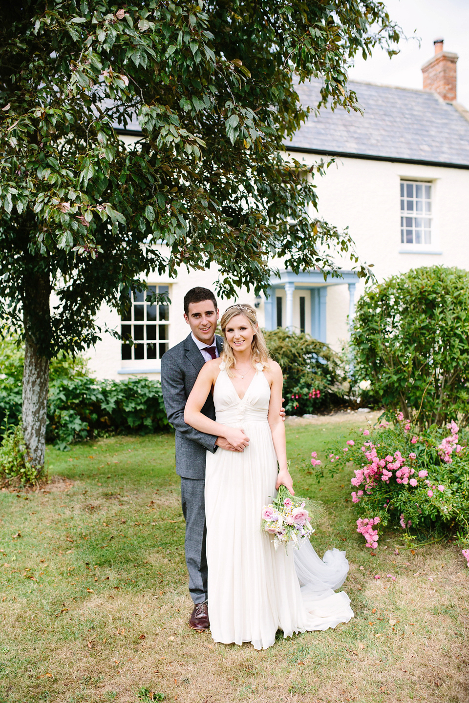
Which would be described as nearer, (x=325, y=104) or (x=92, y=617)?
(x=92, y=617)

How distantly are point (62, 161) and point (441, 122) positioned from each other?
50.4ft

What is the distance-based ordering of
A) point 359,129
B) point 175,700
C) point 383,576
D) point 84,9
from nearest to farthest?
point 175,700 < point 84,9 < point 383,576 < point 359,129

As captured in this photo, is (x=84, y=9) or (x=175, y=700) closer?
(x=175, y=700)

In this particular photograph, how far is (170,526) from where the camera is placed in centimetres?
545

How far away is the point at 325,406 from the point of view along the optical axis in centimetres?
1190

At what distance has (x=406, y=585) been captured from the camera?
4.05 metres

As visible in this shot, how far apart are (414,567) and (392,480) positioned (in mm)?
786

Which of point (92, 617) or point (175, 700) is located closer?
point (175, 700)

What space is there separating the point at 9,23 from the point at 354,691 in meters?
5.89

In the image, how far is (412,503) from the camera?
4547 millimetres

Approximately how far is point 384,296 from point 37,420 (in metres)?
4.29

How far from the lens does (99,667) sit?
3.13 meters

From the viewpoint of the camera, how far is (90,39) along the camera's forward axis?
327cm

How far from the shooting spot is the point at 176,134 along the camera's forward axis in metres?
3.47

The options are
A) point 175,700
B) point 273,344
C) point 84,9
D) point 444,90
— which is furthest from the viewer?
point 444,90

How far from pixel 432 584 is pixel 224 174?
3.87 metres

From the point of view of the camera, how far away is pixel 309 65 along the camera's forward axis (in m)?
4.40

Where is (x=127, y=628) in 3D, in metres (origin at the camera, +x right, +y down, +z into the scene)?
(-0.72, 1.87, 3.55)

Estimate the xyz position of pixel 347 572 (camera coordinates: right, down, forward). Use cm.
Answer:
(88, 172, 411)

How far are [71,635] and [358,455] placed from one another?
3.04 metres

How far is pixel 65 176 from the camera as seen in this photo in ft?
11.8

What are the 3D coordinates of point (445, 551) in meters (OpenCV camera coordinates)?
(1.80, 1.71, 4.49)
